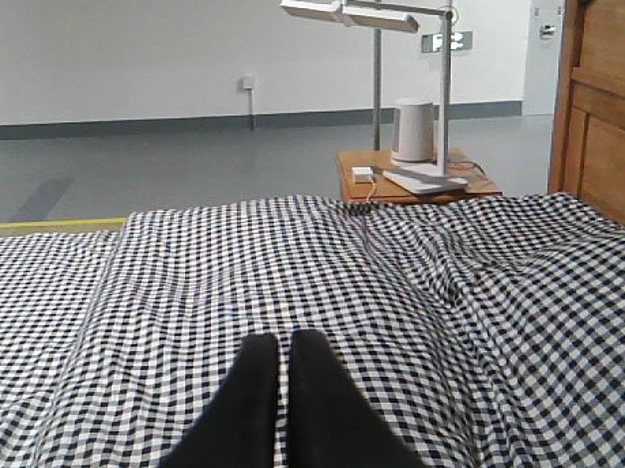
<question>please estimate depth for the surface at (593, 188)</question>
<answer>1.5 m, roughly.</answer>
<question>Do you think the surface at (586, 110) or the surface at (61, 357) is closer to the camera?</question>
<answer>The surface at (61, 357), it seems.</answer>
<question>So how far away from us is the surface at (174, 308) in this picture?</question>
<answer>The camera is 1.0 m from the surface at (174, 308).</answer>
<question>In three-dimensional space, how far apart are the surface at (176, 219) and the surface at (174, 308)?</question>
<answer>Best guess: 0.4 m.</answer>
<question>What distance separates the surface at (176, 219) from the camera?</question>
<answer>The depth is 1.4 m.</answer>
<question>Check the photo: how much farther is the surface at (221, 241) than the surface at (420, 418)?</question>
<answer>By about 0.5 m.</answer>
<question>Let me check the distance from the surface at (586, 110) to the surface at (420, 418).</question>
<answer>About 1.0 m.</answer>
